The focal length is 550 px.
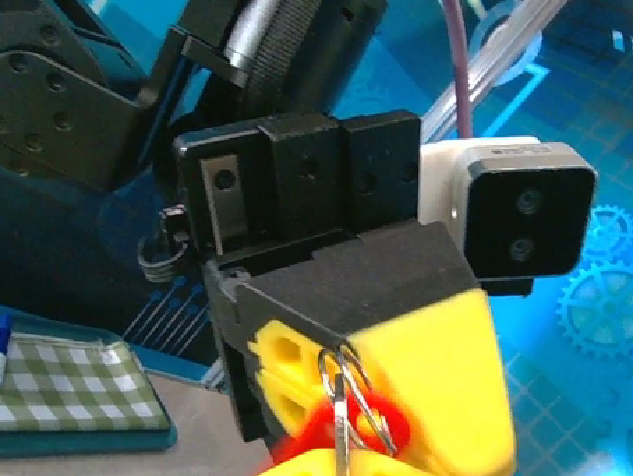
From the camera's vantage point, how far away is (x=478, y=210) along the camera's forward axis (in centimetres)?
17.7

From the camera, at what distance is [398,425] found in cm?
10.6

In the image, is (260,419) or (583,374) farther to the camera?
(583,374)

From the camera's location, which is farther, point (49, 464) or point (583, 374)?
point (583, 374)

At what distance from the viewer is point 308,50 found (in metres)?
0.21

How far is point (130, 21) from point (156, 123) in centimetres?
48.9

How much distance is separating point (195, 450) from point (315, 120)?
70.4 cm

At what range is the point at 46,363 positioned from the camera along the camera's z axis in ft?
2.24

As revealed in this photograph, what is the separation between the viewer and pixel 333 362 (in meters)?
0.11

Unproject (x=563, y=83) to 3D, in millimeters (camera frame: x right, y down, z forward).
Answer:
(372, -232, 821)

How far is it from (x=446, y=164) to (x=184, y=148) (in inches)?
3.54

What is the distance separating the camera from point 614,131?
74.1 centimetres

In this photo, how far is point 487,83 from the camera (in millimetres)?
891

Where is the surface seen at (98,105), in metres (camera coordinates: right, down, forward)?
(-0.077, -0.047, 0.200)

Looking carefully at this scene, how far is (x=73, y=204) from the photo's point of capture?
720 mm

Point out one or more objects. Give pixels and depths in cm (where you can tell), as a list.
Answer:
- key [342,459]: 7.7 cm
- keyring [359,390]

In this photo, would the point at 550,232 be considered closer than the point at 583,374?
Yes

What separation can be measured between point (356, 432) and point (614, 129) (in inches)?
30.48
